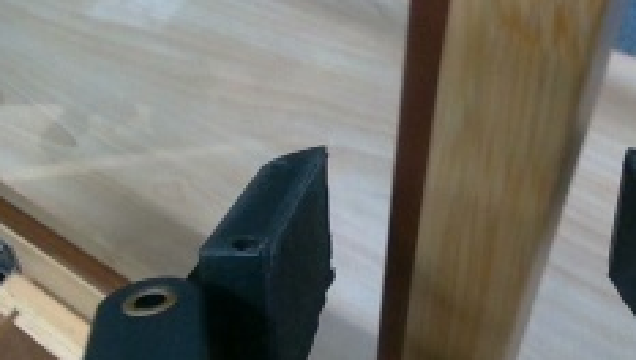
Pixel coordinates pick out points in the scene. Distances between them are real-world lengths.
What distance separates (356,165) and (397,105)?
1.75 inches

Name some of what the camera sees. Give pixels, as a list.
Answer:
- glass pane [178, 47]

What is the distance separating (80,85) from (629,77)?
32.2 cm

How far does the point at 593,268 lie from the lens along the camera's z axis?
0.788 ft

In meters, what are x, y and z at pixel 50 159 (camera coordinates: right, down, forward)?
(-0.145, -0.012, 0.356)

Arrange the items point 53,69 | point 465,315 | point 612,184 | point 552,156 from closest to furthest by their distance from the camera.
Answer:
point 552,156 → point 465,315 → point 612,184 → point 53,69

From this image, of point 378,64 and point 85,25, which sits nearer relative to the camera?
point 378,64

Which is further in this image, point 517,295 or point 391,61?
point 391,61

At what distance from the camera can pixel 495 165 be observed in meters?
0.087

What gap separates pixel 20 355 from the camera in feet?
0.695

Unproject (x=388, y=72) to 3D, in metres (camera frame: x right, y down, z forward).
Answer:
(0.042, -0.062, 0.337)

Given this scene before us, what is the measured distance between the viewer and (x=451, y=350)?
0.107 meters

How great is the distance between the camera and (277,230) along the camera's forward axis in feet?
0.257

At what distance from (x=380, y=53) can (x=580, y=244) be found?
0.536ft

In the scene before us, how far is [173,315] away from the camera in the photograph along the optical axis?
0.223 feet

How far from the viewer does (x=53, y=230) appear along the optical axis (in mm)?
215

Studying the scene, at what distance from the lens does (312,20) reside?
0.379 m

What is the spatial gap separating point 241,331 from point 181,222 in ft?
0.782
